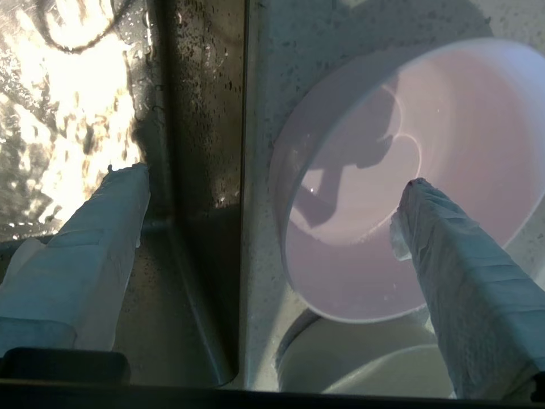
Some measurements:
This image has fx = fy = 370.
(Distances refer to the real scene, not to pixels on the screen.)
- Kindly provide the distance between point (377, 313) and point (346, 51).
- 4.6 inches.
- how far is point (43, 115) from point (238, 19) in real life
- 10.4 inches.
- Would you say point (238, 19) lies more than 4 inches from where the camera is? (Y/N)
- Y.
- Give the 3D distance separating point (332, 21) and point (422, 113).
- 2.7 inches.
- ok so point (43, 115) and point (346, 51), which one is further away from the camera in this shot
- Point (43, 115).
